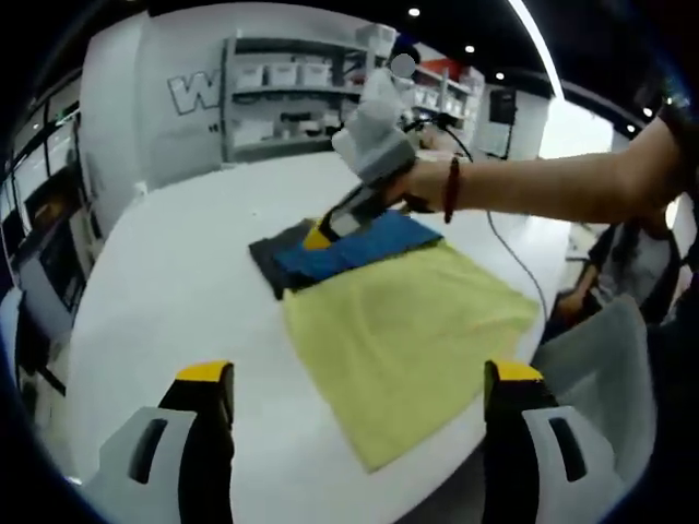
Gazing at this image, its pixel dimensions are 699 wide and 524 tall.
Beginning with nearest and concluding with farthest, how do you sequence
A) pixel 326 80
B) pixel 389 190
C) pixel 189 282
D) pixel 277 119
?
1. pixel 389 190
2. pixel 189 282
3. pixel 326 80
4. pixel 277 119

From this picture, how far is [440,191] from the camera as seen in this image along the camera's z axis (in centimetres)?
21.4

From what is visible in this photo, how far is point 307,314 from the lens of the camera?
29.0 centimetres

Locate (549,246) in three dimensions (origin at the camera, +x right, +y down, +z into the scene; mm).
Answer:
(599, -46, 520)

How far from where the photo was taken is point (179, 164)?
3.381 feet

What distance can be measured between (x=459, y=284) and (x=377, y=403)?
24.3 cm

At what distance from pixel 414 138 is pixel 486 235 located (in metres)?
1.341

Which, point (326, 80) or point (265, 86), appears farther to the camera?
point (326, 80)

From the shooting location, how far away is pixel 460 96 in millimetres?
3278

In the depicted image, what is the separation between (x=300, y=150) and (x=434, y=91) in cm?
242.4

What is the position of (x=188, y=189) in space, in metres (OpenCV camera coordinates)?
(-0.629, -0.272, 0.682)

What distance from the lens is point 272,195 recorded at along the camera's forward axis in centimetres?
61.4

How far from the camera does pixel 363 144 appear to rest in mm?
199

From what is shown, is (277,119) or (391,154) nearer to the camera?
(391,154)

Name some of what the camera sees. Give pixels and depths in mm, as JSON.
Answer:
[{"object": "yellow rectangular cloth template", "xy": [410, 349], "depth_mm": 258}]

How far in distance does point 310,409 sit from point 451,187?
261 mm

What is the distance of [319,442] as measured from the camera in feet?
0.543

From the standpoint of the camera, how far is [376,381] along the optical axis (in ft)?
0.733
